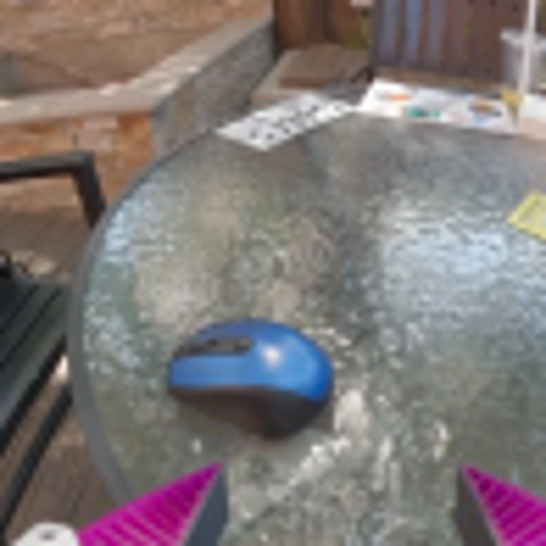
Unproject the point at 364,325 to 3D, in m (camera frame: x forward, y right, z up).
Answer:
(0.309, 0.059, -0.034)

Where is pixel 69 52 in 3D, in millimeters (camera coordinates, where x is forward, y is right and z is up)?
(3394, -1692, 1763)

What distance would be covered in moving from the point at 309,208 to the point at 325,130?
181 mm

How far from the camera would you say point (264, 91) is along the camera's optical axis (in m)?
2.236

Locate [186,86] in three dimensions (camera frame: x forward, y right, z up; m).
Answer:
(1.855, -0.365, 0.751)

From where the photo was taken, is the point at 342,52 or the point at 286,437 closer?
the point at 286,437

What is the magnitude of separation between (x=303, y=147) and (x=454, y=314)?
11.28 inches

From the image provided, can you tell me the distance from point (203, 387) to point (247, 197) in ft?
0.762

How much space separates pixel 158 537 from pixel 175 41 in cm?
361.6

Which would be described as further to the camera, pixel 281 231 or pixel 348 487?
pixel 281 231

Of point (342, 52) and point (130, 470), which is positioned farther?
point (342, 52)

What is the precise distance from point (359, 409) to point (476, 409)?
67mm

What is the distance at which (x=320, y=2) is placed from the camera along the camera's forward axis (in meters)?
2.936

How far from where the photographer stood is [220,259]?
37.5cm

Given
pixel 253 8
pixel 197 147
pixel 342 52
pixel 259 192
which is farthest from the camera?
pixel 253 8

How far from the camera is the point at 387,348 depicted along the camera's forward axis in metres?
0.292

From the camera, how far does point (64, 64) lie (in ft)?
11.359

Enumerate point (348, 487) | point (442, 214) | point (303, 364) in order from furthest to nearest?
point (442, 214) → point (303, 364) → point (348, 487)

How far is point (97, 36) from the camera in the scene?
10.747ft

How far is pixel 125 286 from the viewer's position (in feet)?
1.164

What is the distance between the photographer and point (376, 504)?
212mm

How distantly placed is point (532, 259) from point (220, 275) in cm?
24.6

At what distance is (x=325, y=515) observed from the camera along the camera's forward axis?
0.691 ft
